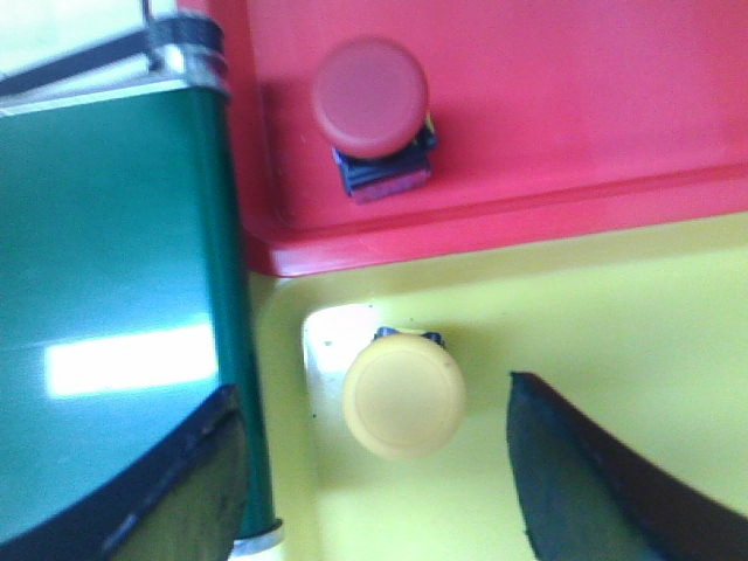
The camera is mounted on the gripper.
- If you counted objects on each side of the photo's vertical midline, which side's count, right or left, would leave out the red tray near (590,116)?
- left
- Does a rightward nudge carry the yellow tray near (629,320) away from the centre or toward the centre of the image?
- away from the centre
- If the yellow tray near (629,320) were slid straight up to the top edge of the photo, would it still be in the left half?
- no
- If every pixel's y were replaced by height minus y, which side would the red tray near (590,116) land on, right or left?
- right
